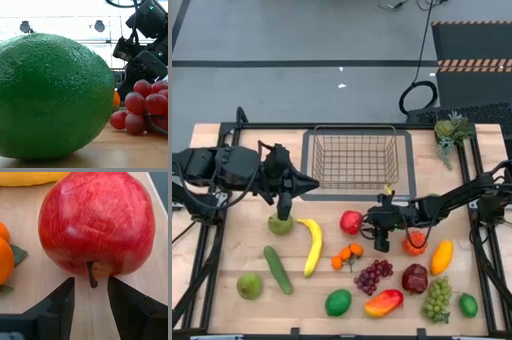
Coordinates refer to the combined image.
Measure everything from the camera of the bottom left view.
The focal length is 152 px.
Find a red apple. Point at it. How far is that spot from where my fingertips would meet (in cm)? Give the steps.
Where the fingertips would meet: at (90, 282), depth ≈ 10.9 cm
Red apple: at (96, 221), depth ≈ 8.0 cm
Ahead = object depth - fingertip depth = 8.0 - 10.9 = -2.9 cm
Right of the fingertips ≈ 0.0 cm
Down from the fingertips ≈ -3.7 cm
Straight-line distance = √(ahead² + right² + down²) = √((-2.9)² + 0.0² + (-3.7)²) = 4.7 cm
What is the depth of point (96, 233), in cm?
8.1
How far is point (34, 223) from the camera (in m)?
0.17
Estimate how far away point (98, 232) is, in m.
0.08
